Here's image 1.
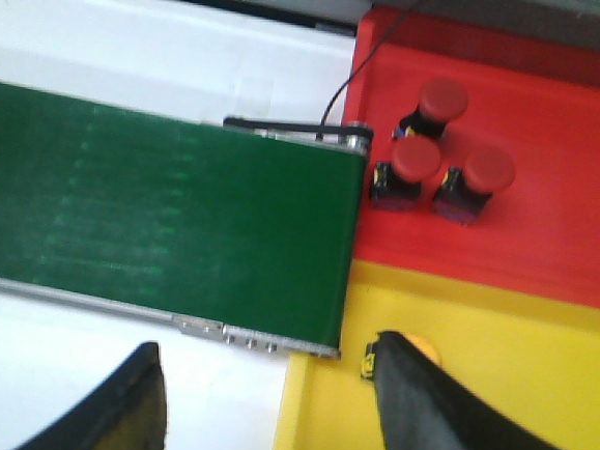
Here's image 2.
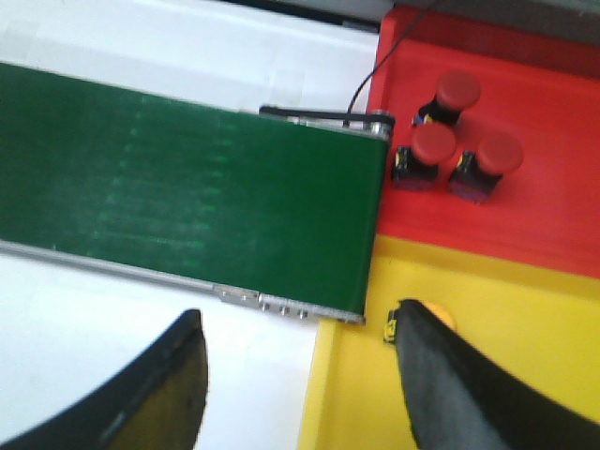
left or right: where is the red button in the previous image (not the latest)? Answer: right
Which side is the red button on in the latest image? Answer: right
